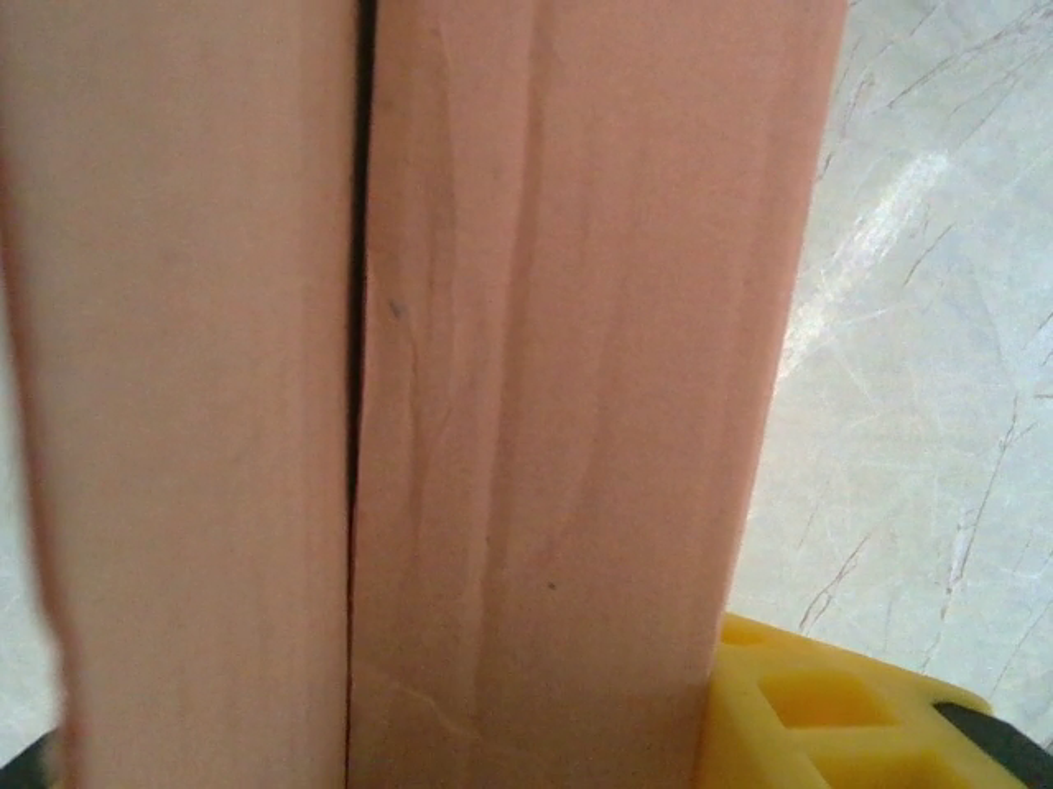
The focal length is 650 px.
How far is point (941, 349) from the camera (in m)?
0.165
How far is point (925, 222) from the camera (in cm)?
15.7
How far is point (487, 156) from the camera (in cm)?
5.0
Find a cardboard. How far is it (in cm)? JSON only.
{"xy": [594, 168], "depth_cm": 5.0}
